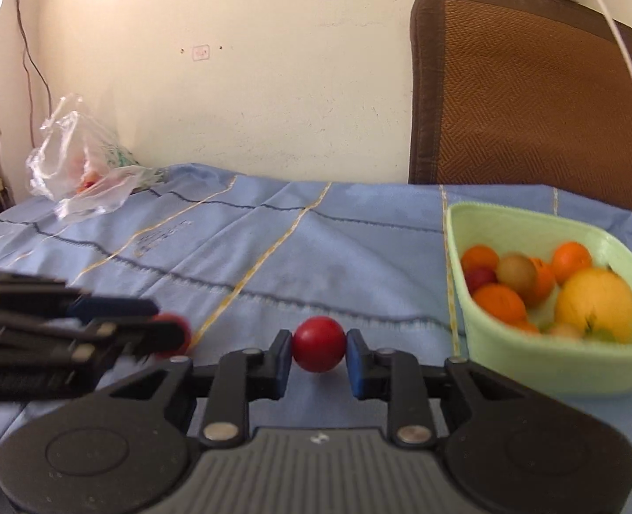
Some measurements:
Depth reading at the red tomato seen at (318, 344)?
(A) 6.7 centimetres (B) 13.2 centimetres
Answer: B
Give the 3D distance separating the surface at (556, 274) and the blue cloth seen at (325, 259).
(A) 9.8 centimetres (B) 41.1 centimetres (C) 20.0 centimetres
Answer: C
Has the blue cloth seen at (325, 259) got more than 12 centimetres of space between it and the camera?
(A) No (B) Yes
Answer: B
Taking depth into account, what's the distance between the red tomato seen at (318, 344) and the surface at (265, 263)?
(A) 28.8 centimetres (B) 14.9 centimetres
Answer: B
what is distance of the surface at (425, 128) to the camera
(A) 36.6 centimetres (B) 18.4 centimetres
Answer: A
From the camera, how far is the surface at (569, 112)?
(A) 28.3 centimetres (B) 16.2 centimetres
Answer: A
